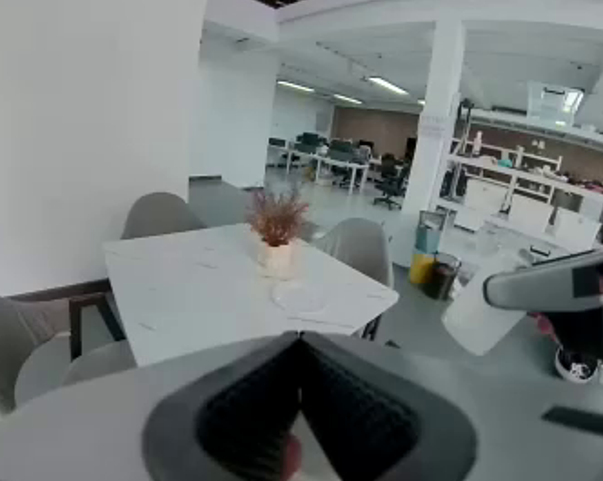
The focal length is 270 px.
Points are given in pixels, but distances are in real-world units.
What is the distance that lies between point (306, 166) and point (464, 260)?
14.196 ft

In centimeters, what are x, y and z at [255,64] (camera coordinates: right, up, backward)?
(-83.9, 317.9, -433.1)

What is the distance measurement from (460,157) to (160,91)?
2.34 metres

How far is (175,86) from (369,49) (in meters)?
3.28

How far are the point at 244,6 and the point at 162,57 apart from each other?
2.40 m

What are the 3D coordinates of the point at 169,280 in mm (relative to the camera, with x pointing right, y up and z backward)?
(-354, -115, -709)

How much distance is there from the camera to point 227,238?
1.01m

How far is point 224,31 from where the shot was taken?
3.21m

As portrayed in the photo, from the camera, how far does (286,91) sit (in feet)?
17.15

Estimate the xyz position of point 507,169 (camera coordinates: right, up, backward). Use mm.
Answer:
(1662, 519, -1882)

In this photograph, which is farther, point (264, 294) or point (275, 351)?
point (264, 294)

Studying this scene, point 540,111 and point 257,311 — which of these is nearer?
point 257,311

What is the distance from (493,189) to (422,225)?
69.0 cm

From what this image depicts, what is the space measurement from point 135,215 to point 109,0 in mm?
1176

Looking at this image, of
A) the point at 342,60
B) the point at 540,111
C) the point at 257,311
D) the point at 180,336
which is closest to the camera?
the point at 180,336

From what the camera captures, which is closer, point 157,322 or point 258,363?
point 258,363

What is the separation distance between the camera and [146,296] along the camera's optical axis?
0.63m

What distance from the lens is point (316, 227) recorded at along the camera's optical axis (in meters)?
3.64

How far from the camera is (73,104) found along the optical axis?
106.7cm

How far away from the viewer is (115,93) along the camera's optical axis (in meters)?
1.20

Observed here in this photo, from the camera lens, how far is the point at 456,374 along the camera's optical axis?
0.07 meters

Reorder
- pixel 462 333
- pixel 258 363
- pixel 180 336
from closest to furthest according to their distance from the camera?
pixel 258 363, pixel 462 333, pixel 180 336

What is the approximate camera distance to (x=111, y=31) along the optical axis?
102.3cm
